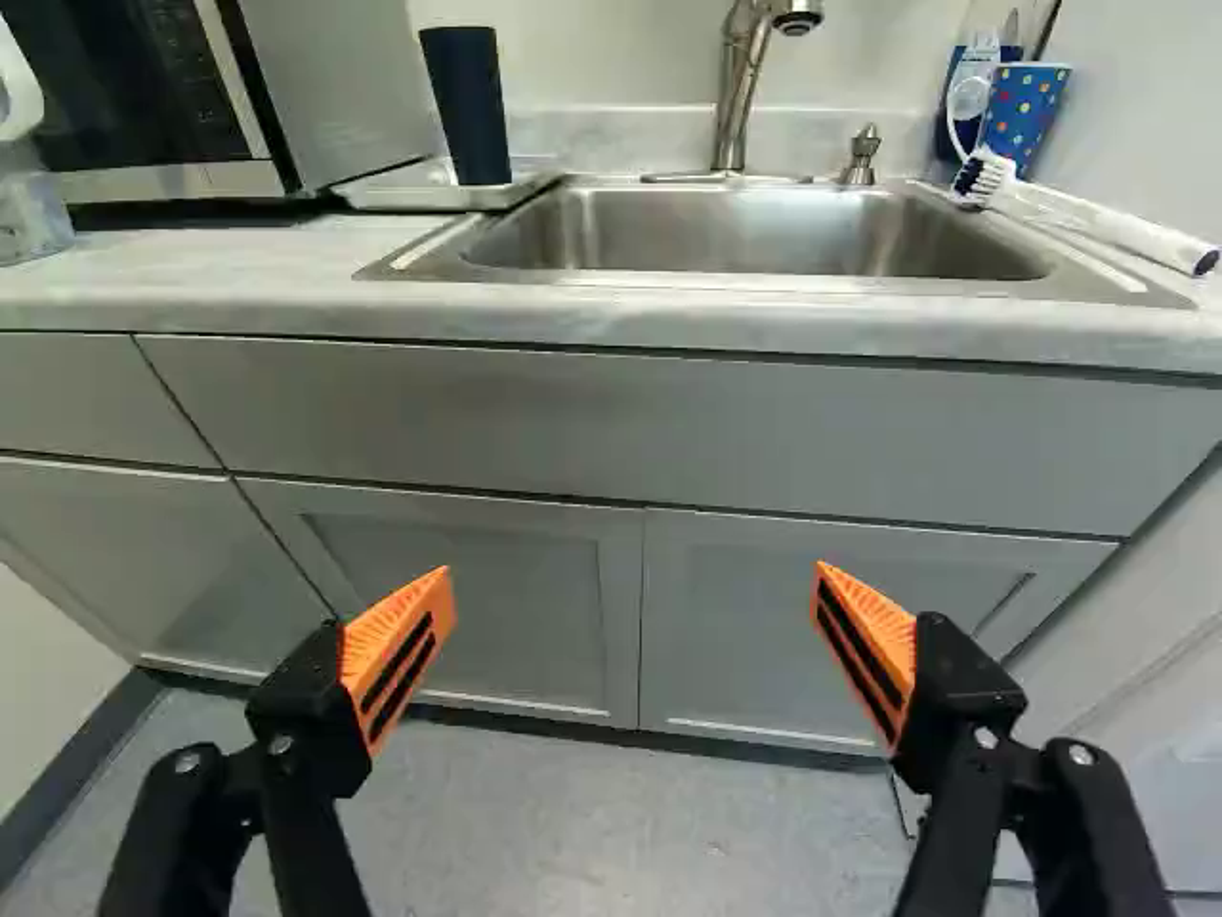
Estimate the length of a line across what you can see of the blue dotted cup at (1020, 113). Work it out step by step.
True size: about 8.2 cm
Edge pixels: (989, 103), (1051, 124)
Size in the image = sqrt((1051 - 989)^2 + (124 - 103)^2) = 65 px
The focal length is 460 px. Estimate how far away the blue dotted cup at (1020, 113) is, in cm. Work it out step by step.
Depth = focal length * true size / size in the image = 460 * 8.2 / 65 = 58.0 cm
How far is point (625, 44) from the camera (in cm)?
69.1
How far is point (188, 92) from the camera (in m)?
0.43
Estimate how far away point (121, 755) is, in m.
0.85
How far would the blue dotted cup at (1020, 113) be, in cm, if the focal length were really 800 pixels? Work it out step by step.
Depth = focal length * true size / size in the image = 800 * 8.2 / 65 = 100.9 cm
